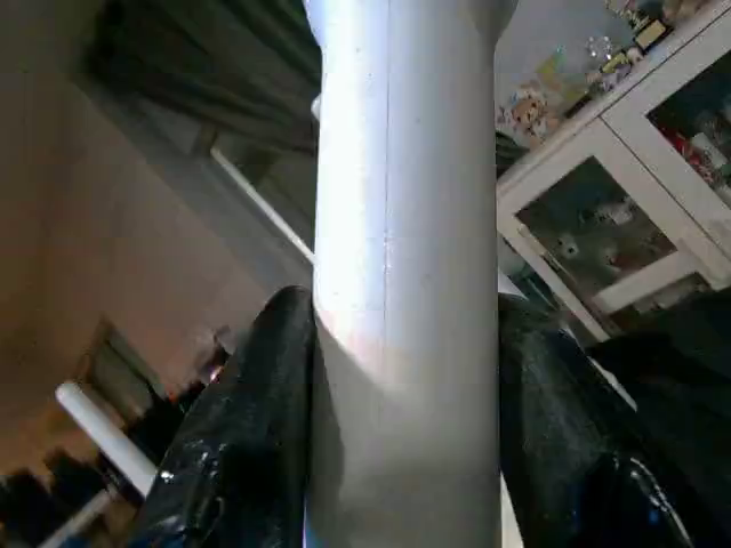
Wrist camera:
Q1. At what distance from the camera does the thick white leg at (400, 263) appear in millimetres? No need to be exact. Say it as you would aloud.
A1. eighty-five millimetres

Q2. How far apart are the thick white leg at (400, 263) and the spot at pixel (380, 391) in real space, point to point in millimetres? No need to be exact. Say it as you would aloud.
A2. twenty-four millimetres

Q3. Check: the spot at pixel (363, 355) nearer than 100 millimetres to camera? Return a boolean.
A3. true

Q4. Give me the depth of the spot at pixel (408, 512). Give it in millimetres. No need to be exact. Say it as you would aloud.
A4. seventy-six millimetres

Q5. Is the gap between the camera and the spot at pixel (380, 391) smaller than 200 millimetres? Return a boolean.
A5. true

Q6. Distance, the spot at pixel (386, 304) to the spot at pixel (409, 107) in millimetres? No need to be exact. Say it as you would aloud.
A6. forty-one millimetres

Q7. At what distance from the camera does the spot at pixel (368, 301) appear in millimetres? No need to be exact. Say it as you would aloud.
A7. eighty-four millimetres

